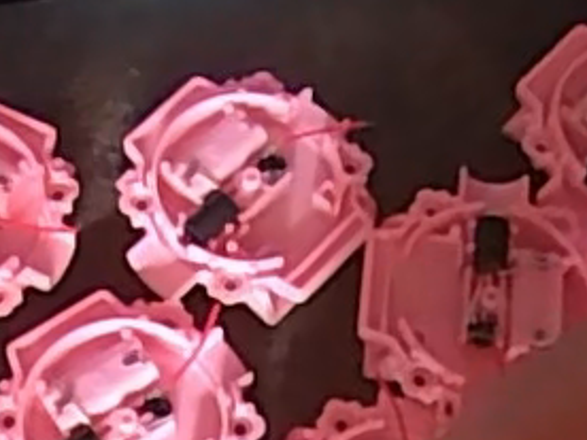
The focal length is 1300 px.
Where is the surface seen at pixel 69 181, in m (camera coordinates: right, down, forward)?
(-0.048, -0.008, 0.277)

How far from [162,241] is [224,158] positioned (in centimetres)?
2.3

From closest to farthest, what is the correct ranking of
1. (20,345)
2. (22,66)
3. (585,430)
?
(585,430)
(20,345)
(22,66)

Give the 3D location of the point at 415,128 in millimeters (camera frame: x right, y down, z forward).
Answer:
(28, -21, 300)

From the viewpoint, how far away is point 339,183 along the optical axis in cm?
28.1

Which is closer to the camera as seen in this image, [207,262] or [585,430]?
[585,430]

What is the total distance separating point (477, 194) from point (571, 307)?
3.1 centimetres

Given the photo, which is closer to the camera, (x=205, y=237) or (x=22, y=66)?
(x=205, y=237)

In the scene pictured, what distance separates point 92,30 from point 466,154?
0.096 meters

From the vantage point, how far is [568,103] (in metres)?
0.290

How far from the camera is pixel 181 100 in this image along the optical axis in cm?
28.7

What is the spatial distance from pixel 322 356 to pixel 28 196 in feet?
0.233

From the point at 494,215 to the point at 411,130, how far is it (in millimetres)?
33

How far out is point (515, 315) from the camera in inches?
10.61

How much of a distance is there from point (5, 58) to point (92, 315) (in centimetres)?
8.0

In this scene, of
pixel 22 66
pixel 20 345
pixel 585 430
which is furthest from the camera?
pixel 22 66

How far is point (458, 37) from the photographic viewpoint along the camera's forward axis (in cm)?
32.1

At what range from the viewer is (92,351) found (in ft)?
0.853

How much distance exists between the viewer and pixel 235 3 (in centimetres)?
32.7

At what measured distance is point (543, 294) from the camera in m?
0.270

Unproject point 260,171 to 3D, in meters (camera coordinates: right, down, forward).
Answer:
(-0.007, -0.011, 0.280)

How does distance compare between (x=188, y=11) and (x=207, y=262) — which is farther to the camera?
(x=188, y=11)

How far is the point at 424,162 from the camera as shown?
0.296 metres
